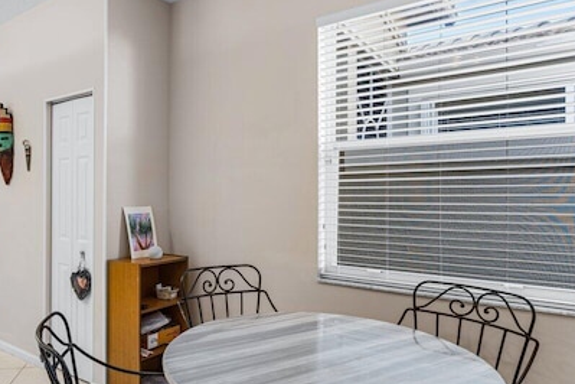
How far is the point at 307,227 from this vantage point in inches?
102

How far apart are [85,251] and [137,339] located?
2.37 ft

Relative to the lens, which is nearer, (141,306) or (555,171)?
(555,171)

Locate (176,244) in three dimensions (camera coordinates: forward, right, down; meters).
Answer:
(3.09, -0.82, 0.38)

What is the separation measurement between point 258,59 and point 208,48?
45 cm

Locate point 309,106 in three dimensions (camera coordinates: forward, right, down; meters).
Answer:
(2.59, 0.11, -0.50)

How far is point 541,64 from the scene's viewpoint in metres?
2.11

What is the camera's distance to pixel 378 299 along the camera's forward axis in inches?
94.3

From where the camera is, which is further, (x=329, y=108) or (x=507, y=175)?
(x=329, y=108)

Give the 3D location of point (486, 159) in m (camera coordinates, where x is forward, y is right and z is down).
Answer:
(2.20, 0.90, -0.15)

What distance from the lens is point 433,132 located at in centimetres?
233

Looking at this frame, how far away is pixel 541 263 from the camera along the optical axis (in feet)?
6.89

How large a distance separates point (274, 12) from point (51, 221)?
2.14m

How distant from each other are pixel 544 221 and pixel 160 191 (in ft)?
7.35

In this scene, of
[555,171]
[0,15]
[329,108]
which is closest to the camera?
[555,171]

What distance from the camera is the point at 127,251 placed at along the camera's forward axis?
2.78m

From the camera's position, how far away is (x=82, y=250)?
2.80m

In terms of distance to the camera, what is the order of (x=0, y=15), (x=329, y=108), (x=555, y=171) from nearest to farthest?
(x=555, y=171) → (x=329, y=108) → (x=0, y=15)

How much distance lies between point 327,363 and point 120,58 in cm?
228

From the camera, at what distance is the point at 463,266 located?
225 centimetres

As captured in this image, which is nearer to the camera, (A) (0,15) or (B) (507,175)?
(B) (507,175)

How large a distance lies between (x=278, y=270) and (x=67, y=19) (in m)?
2.26

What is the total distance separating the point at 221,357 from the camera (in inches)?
56.1
